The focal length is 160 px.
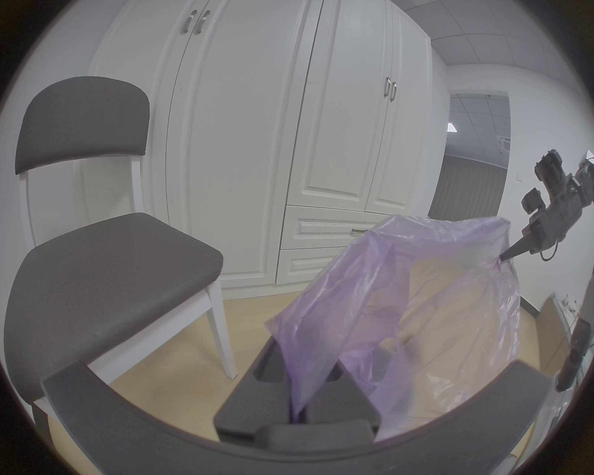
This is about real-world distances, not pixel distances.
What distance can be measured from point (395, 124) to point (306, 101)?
0.46 metres

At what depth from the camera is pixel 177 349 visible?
39.8 cm

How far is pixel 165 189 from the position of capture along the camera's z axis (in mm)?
395

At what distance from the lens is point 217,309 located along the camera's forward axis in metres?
0.25

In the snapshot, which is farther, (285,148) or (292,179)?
(292,179)

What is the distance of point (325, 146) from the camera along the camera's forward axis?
52.6 centimetres

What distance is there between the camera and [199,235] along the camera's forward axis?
497mm

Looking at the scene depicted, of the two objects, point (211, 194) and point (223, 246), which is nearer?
point (211, 194)

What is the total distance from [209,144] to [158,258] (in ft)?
1.24

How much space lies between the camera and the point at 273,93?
38.7 cm

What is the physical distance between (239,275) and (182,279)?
48.6 cm

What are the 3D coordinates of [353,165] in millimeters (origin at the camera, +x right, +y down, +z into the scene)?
(233, -300, 602)

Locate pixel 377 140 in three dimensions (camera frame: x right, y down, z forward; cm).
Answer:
(35.5, -42.9, 59.0)

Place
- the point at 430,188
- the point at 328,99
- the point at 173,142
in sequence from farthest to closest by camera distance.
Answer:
1. the point at 430,188
2. the point at 328,99
3. the point at 173,142

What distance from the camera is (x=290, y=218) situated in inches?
23.50

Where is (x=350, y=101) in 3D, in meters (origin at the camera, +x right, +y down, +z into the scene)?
(0.204, -0.521, 0.474)

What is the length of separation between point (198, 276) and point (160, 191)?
40.9 centimetres

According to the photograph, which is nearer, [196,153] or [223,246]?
[196,153]

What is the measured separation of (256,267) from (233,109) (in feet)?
1.85

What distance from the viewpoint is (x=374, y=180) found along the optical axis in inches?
26.57

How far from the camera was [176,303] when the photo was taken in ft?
0.49

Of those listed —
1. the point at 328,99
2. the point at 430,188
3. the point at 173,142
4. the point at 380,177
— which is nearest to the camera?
the point at 173,142

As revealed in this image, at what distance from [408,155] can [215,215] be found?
957 mm
